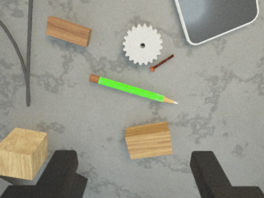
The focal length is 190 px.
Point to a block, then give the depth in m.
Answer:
(148, 140), 0.241 m

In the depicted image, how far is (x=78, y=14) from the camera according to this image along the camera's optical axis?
0.197 m

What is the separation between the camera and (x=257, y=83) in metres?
0.221

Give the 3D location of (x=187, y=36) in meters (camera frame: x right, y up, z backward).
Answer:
(0.058, 0.065, -0.193)

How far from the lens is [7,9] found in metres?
0.198

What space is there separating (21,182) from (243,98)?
36.7 cm

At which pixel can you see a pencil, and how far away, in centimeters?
(129, 89), 22.3 centimeters

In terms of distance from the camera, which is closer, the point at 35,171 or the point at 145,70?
the point at 145,70

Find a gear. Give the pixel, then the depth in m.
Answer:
(139, 38), 0.193 m

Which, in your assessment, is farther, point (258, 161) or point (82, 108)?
point (258, 161)

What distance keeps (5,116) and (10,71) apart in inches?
2.77

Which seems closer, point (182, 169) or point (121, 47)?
point (121, 47)

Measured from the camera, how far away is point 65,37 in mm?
195

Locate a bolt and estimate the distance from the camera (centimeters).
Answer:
[161,63], 21.1 centimeters

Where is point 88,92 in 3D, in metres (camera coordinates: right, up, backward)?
(-0.055, 0.008, -0.237)

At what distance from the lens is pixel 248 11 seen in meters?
0.180

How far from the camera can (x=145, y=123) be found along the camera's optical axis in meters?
0.255

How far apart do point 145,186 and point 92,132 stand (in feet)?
0.444

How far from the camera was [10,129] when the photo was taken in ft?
0.887

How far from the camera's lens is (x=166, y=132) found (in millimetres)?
234

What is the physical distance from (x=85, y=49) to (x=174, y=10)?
10.4 cm
